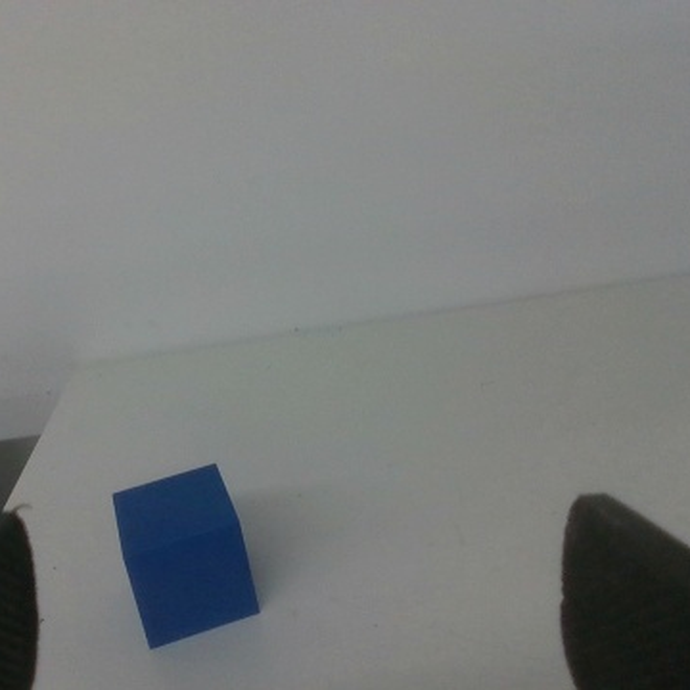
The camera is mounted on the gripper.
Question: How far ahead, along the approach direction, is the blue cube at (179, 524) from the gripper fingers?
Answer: 0.214 metres.

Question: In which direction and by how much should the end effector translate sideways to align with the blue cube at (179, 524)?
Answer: 0.043 metres to the left.

